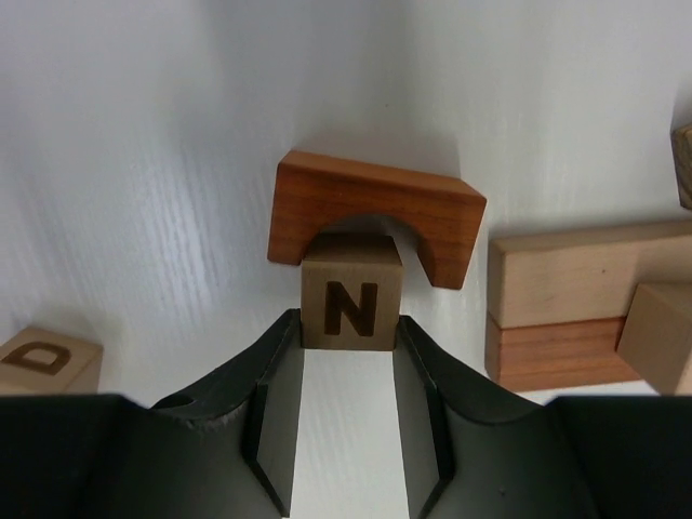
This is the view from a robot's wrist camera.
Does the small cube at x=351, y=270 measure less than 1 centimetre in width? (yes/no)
No
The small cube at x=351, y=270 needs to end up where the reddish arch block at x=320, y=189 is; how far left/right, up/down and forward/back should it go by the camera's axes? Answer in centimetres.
0.9 left, 2.3 up and 0.2 back
